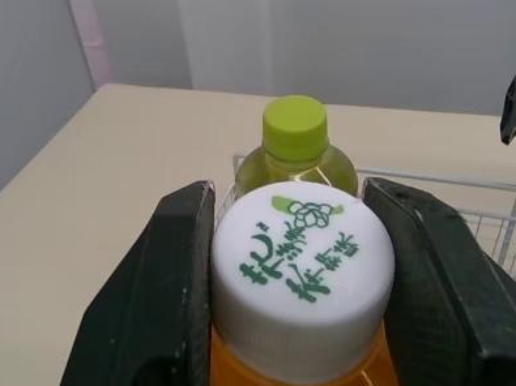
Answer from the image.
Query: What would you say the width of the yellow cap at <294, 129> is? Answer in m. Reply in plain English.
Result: About 0.027 metres, judging by the image.
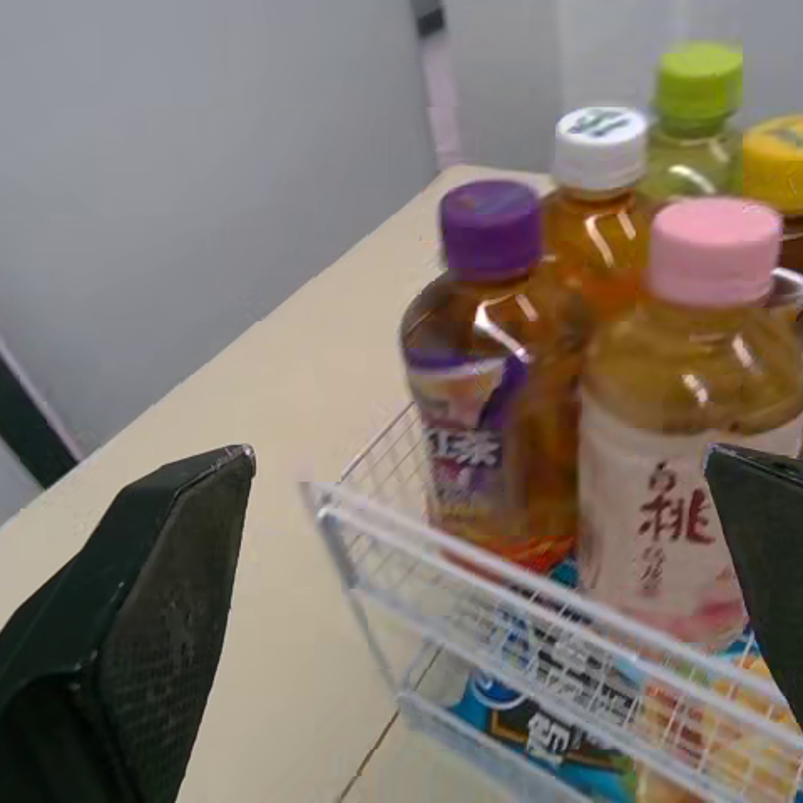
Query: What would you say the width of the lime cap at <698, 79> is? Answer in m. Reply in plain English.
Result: About 0.030 metres, judging by the image.
